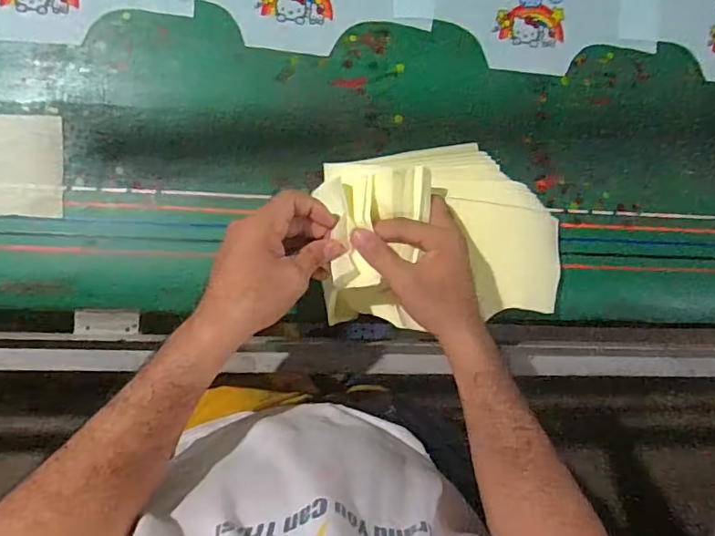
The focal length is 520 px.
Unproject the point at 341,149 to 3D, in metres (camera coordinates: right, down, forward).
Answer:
(-0.017, -0.127, 0.558)

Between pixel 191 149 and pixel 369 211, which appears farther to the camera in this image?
pixel 191 149

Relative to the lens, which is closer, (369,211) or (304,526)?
(304,526)

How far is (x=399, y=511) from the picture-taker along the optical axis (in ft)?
1.203

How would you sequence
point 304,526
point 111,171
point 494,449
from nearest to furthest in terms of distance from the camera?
point 304,526 < point 494,449 < point 111,171

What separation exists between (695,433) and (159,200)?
1152mm

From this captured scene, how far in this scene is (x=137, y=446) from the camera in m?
0.378

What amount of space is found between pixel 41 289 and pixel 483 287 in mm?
452

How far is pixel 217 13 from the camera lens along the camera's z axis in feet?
1.799

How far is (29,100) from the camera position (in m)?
0.537

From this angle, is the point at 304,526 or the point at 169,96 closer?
the point at 304,526

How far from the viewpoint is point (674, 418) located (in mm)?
1081

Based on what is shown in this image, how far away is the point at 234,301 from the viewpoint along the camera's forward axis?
40.3 cm

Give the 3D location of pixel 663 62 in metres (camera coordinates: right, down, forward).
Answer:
(0.343, -0.230, 0.561)

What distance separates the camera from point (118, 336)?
550mm

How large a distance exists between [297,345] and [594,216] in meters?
0.456

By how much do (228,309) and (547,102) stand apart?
40.9 cm

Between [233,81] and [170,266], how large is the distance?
206 mm

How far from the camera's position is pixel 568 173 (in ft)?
1.841

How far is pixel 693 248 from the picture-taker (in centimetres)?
55.5

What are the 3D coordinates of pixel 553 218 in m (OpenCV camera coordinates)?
(0.214, -0.054, 0.554)

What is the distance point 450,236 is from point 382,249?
61mm

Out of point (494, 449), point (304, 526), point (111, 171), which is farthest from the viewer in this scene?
point (111, 171)
